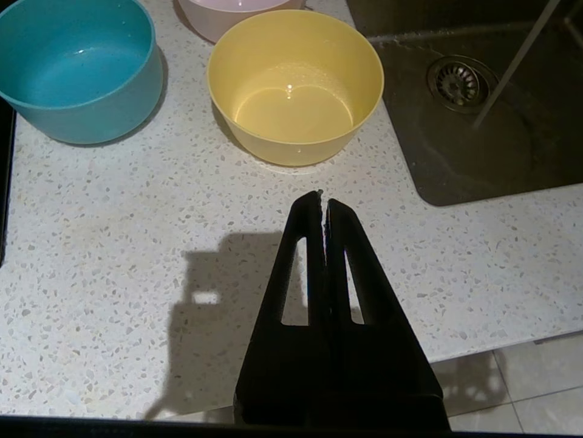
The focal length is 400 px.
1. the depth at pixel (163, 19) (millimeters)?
363 millimeters.
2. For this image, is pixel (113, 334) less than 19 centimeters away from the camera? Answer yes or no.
No.
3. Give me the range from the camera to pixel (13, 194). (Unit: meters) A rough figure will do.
0.28 meters.
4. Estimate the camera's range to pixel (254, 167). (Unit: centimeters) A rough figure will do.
30 centimeters.
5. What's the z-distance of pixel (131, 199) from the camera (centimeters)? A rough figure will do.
29 centimeters.
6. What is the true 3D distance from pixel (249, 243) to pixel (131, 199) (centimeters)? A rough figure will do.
9 centimeters.
